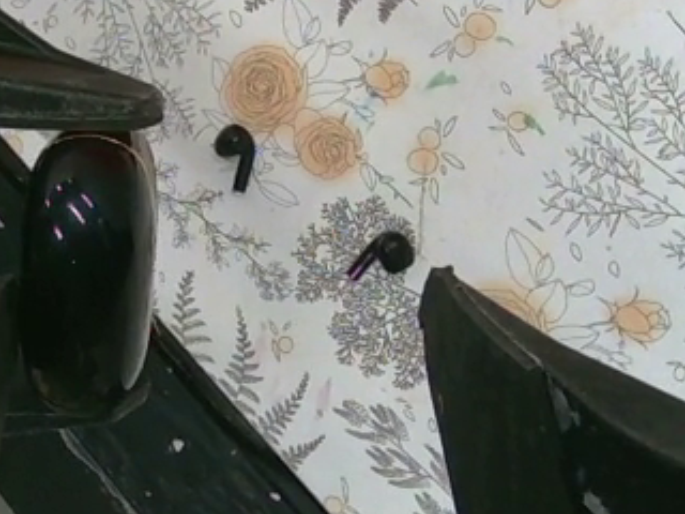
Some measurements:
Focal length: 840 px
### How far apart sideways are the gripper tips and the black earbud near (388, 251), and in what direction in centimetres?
right 7 cm

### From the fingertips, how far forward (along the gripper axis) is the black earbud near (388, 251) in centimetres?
roughly 13 cm

